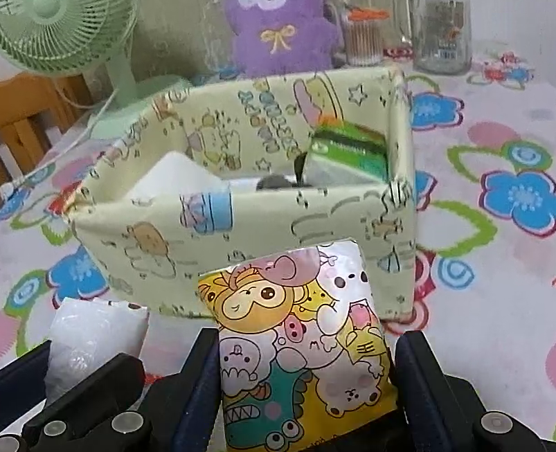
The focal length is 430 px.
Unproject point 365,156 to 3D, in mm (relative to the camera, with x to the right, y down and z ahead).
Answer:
(55, -45, 265)

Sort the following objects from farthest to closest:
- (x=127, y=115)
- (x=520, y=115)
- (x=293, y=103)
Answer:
1. (x=127, y=115)
2. (x=520, y=115)
3. (x=293, y=103)

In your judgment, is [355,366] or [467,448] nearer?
[467,448]

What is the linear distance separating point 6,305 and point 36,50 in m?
0.30

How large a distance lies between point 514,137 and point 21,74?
771 mm

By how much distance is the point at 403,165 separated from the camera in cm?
18.7

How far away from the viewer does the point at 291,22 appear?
0.48 meters

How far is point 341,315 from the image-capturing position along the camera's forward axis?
0.11 meters

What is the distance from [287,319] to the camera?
11.1 cm

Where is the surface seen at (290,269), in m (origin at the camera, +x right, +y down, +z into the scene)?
(0.003, 0.012, 0.119)

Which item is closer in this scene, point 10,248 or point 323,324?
point 323,324

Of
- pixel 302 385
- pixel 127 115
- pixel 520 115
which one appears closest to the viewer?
pixel 302 385

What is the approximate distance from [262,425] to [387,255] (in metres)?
0.12

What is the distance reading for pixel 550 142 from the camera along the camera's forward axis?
0.34m

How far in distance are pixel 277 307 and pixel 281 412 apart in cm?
2.8

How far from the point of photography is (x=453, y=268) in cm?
25.7

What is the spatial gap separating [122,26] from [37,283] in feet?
1.00

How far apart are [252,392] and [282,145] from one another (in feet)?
0.84

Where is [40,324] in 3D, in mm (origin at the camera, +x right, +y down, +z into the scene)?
(-193, 78, 300)

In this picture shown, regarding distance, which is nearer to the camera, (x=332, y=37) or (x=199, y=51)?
(x=332, y=37)

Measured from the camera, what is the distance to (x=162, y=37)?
0.63m

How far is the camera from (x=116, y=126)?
0.54 metres

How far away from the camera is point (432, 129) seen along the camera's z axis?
15.34 inches
